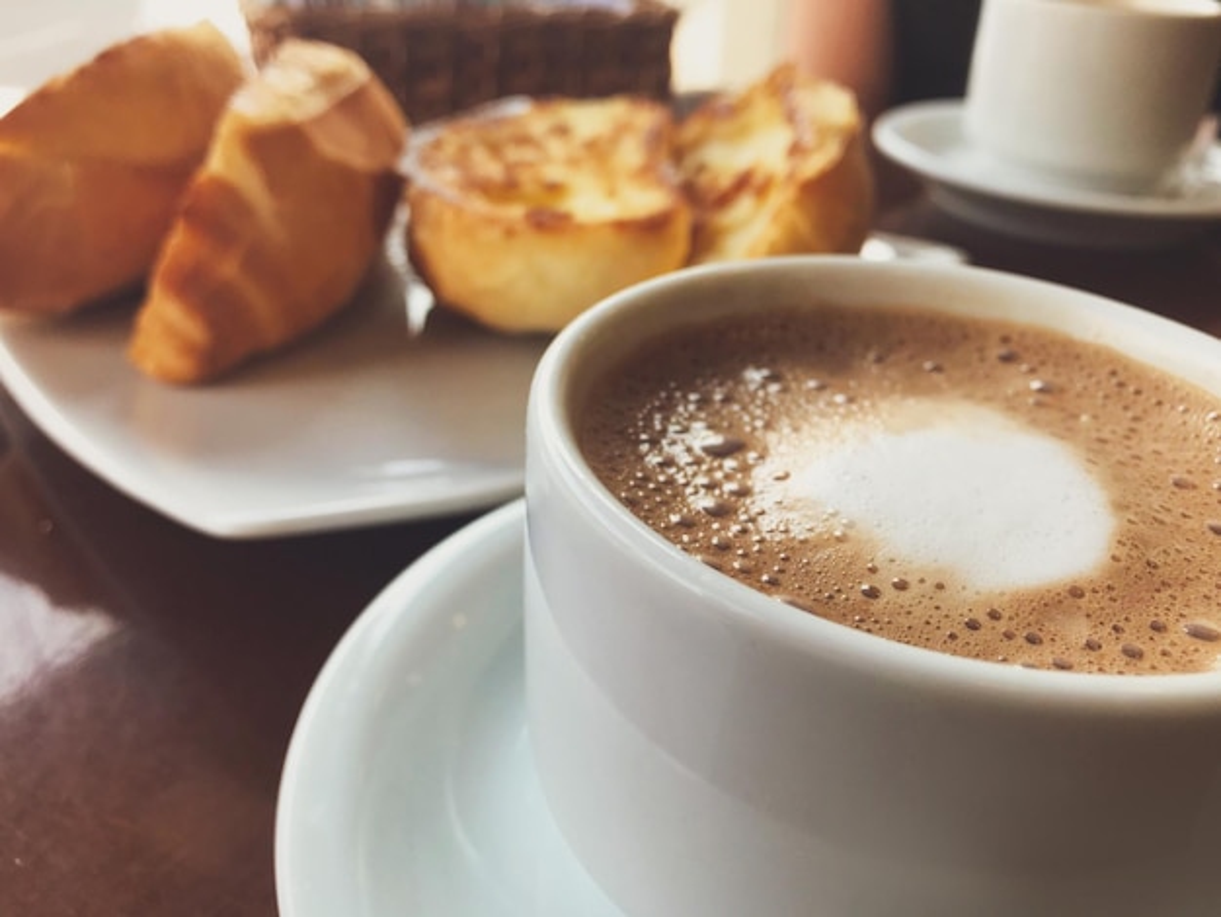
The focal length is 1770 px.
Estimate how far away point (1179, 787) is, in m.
0.251
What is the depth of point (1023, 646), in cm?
27.3
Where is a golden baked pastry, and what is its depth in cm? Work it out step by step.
Pixel: (274, 217)
Edge pixels: (172, 381), (363, 65)
Apparent span = sqrt((363 - 172)**2 + (381 - 65)**2) = 369 px
Actual span ~ 9.5 cm
Distance from the camera = focal length * actual span / apparent span = 1770 * 9.5 / 369 = 45.6 cm
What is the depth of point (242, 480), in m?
0.394
